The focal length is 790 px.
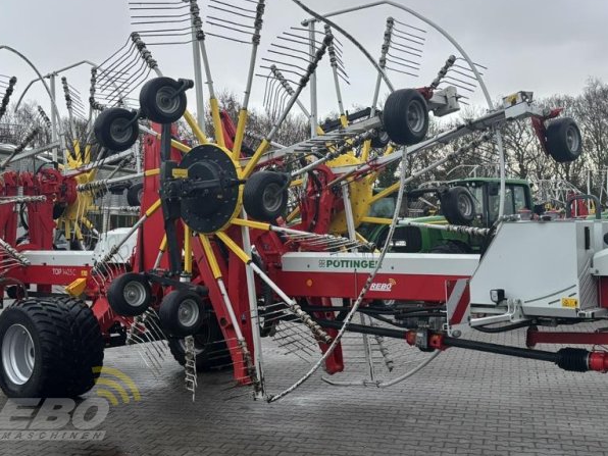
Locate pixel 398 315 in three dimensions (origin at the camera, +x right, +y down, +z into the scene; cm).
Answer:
(78, 73, 653)

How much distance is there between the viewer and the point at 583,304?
16.8 feet

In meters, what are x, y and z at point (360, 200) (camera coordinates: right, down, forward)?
(0.64, -0.31, 8.93)

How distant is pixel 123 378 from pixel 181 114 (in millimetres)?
4156

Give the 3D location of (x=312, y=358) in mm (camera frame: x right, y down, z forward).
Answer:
(113, 1672, 10146)

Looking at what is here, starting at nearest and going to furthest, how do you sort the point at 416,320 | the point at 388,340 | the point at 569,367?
the point at 569,367
the point at 416,320
the point at 388,340

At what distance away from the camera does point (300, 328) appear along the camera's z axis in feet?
23.1

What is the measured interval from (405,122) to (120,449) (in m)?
3.52

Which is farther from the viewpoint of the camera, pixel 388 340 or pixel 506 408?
pixel 388 340

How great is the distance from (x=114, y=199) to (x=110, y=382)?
26.7 ft

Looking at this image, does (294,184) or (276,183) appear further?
(294,184)

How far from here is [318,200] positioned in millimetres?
8557

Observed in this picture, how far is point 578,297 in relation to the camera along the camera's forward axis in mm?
5073

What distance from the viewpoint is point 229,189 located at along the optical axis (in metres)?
6.57

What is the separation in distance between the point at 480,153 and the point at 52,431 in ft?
16.5

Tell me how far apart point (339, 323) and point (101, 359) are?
2437 millimetres

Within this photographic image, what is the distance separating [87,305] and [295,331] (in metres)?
2.19

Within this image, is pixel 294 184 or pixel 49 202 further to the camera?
pixel 49 202

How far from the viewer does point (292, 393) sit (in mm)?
8332

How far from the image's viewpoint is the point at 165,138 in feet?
22.3

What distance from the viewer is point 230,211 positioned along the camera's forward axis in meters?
6.56

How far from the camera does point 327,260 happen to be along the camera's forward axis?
22.0ft

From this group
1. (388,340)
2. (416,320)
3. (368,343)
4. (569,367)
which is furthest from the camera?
(388,340)
